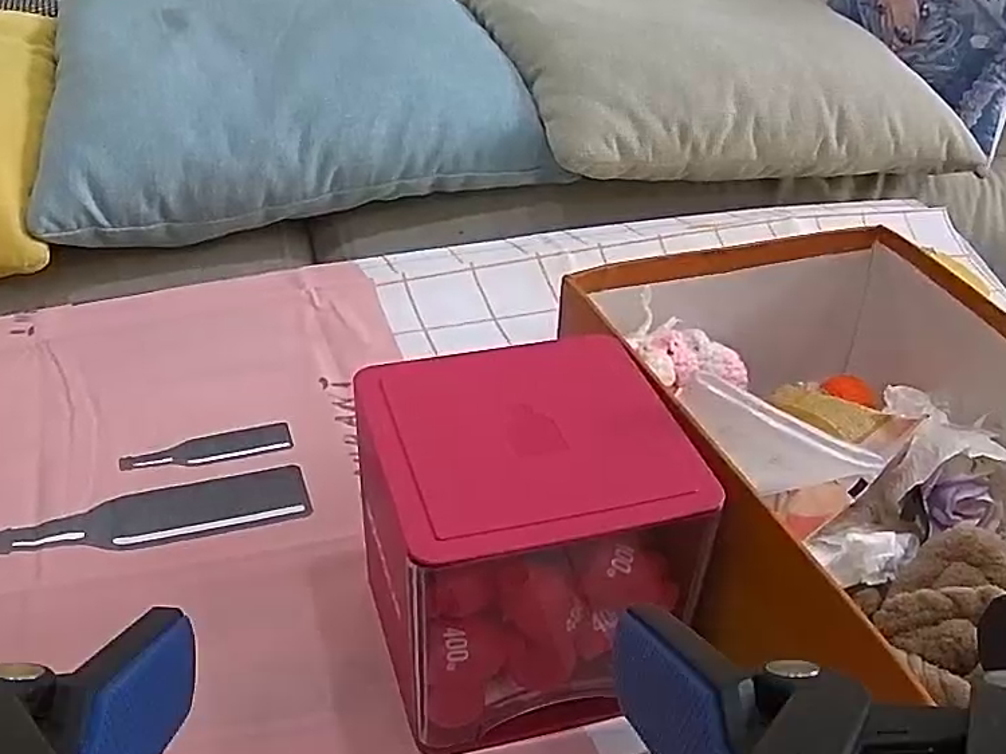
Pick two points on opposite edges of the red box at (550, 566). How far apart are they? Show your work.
Physical size ≈ 16.2 cm
Opposite edges: (519, 347), (573, 725)
Size in the image = √((573 - 519)² + (725 - 347)²) = 382 px
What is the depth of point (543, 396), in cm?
39.5
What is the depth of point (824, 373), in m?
0.578
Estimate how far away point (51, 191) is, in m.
0.709
